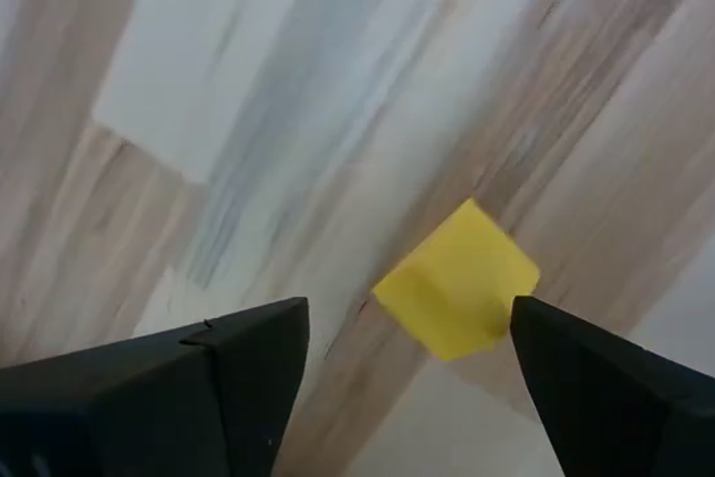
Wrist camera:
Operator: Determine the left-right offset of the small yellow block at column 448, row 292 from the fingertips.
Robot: 1.1 cm right.
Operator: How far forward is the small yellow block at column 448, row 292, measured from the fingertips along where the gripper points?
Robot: About 0.7 cm.
